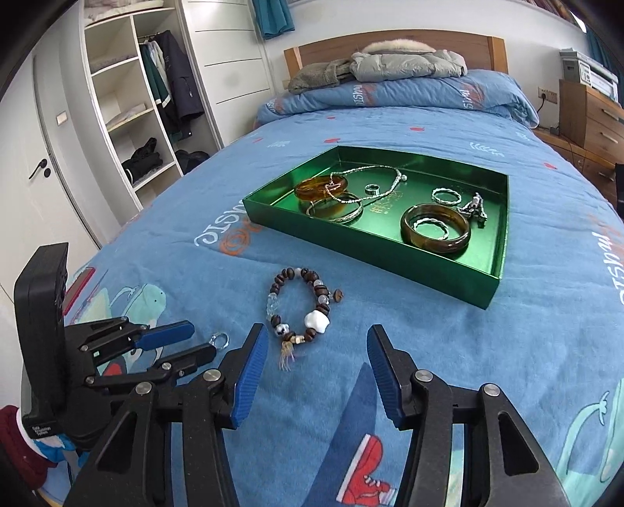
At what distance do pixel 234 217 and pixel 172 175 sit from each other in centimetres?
125.7

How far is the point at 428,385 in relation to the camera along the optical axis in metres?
0.071

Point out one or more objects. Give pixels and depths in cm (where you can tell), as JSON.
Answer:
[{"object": "small silver ring", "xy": [220, 340]}, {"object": "wardrobe", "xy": [129, 109]}, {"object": "beaded bracelet", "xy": [300, 308]}, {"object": "green tray", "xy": [374, 244], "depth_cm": 19.7}]

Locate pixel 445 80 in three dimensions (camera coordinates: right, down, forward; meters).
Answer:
(0.620, -0.899, 0.777)

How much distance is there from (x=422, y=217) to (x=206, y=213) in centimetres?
34.9

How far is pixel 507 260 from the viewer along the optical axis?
0.592 ft

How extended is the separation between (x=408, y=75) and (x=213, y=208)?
3.670ft

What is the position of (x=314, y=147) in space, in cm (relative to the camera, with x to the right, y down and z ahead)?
(-0.9, -29.1, 53.9)

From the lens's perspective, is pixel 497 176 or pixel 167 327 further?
pixel 497 176

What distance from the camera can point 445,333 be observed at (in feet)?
0.493

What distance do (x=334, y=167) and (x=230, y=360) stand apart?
0.388 meters

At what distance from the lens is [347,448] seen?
0.112 metres

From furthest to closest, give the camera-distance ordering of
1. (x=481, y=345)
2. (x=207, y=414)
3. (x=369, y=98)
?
(x=369, y=98) → (x=481, y=345) → (x=207, y=414)

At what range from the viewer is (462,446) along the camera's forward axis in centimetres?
9.3

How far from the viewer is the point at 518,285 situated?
0.518ft

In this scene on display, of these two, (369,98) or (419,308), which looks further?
(369,98)

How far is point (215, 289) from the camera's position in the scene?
240mm

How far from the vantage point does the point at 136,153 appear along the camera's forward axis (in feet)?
3.162
